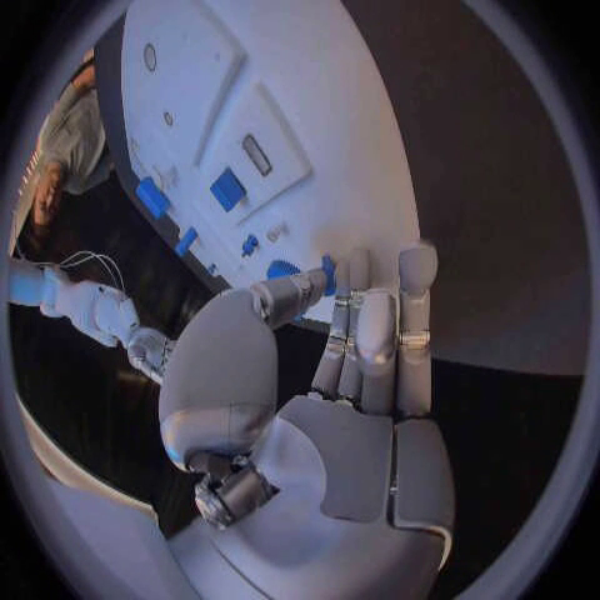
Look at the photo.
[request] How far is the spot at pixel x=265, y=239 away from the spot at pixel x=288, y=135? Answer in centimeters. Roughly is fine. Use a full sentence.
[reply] The distance from the spot at pixel x=265, y=239 to the spot at pixel x=288, y=135 is 10 cm.
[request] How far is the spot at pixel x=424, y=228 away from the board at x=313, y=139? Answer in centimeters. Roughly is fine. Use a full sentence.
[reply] The distance from the spot at pixel x=424, y=228 to the board at x=313, y=139 is 8 cm.
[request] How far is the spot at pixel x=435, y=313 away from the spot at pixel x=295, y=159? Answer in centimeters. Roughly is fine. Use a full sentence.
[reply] The distance from the spot at pixel x=435, y=313 to the spot at pixel x=295, y=159 is 15 cm.
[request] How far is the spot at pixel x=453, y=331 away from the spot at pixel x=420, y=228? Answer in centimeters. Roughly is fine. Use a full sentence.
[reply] The distance from the spot at pixel x=453, y=331 to the spot at pixel x=420, y=228 is 11 cm.
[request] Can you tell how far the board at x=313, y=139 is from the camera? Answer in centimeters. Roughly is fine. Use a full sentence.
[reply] The depth of the board at x=313, y=139 is 8 cm.
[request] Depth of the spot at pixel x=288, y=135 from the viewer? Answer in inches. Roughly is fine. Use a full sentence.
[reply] Relative to the camera, the spot at pixel x=288, y=135 sits at a depth of 3 in.
